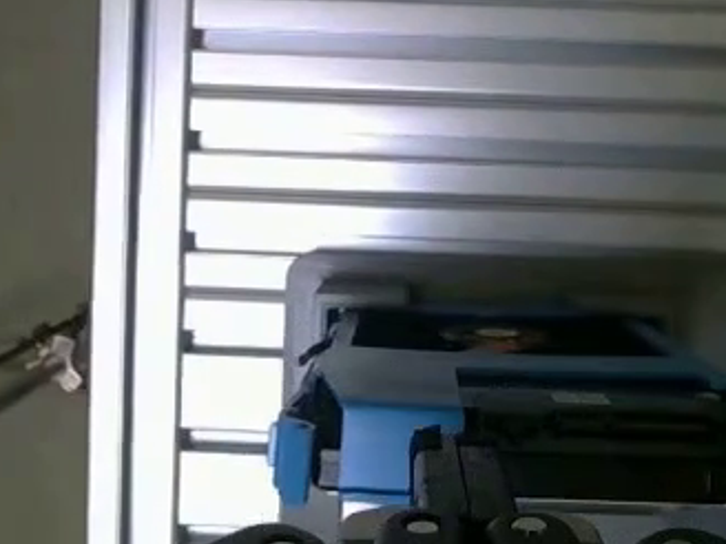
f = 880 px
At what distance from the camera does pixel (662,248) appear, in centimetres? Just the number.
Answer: 33.8
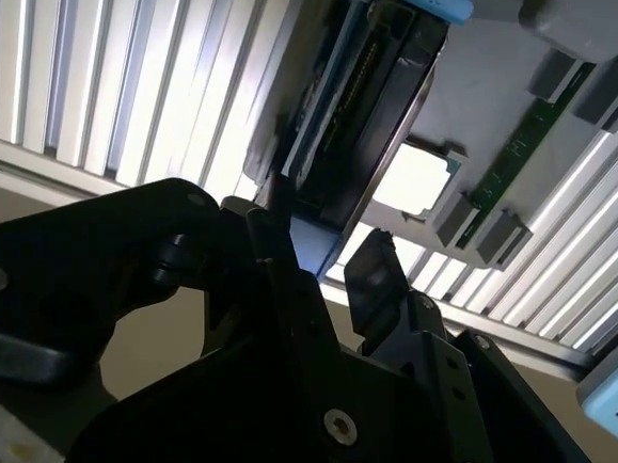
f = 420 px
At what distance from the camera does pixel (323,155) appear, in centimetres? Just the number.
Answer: 12.5
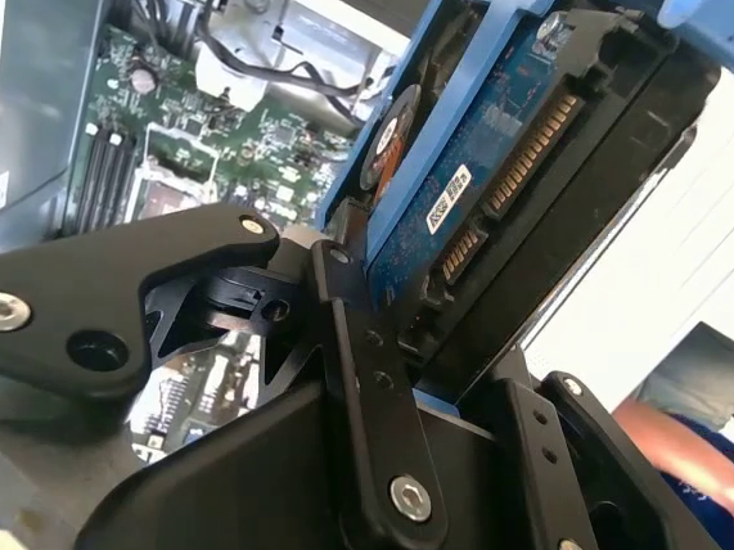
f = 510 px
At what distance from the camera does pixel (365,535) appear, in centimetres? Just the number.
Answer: 6.2
